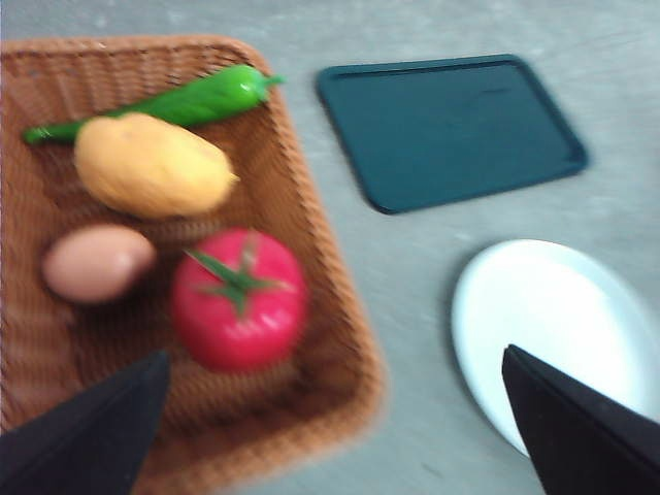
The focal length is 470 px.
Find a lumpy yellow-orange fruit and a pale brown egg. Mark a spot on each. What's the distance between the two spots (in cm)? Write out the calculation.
Lumpy yellow-orange fruit: at (153, 168), depth ≈ 28.6 cm
Pale brown egg: at (98, 263), depth ≈ 27.2 cm
Difference across the image ≈ 6.3 cm
Depth difference = 28.6 − 27.2 = 1.4 cm
Straight-line distance = √(difference across the image² + depth difference²) = √(6.3² + 1.4²) = 6.5 cm
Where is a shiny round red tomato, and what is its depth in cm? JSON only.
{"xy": [239, 299], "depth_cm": 25.0}
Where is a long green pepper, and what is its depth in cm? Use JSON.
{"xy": [176, 106], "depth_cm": 33.1}
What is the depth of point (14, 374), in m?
0.232
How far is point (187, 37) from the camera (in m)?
0.345
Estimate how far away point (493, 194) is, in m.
0.444
